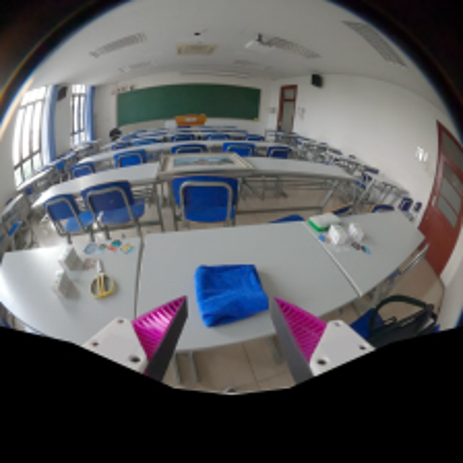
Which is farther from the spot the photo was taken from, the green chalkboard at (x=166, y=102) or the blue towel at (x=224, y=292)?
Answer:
the green chalkboard
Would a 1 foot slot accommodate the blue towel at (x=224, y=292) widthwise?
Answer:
yes
